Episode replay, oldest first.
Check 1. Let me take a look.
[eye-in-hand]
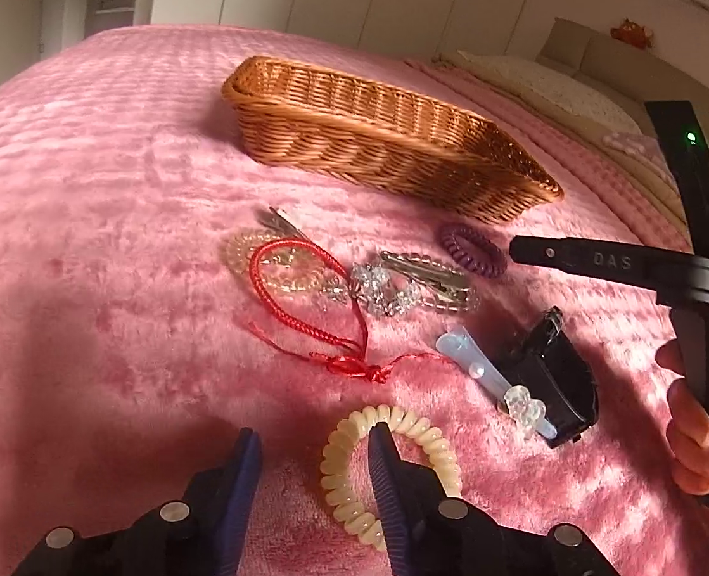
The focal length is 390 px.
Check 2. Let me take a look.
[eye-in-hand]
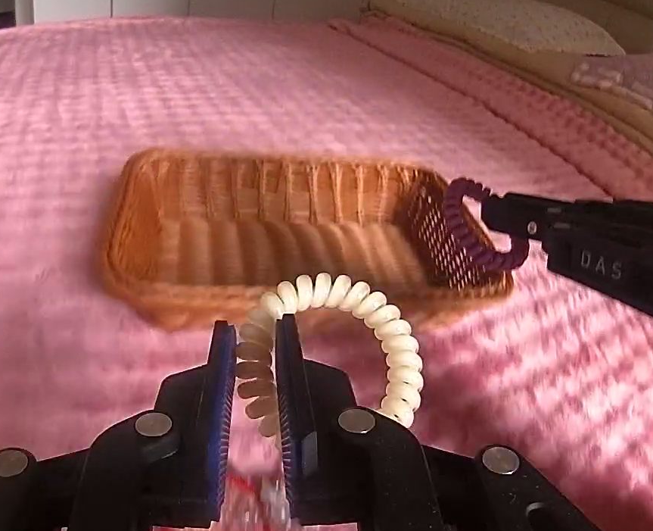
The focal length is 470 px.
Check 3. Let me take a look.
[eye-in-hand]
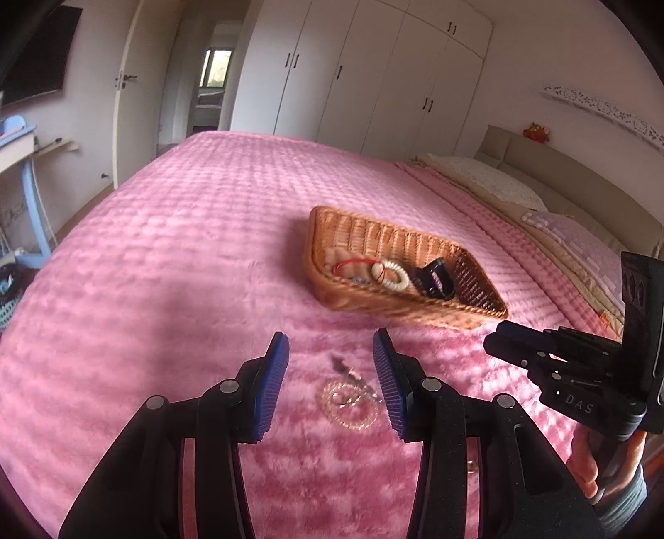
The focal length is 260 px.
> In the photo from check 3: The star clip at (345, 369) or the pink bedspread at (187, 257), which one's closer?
The star clip is the nearer one.
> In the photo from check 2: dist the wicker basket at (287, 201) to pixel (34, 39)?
approx 0.936 m
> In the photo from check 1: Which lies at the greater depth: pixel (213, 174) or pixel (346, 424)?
Pixel (213, 174) is further away.
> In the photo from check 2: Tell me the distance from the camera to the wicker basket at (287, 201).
About 0.423 m from the camera.
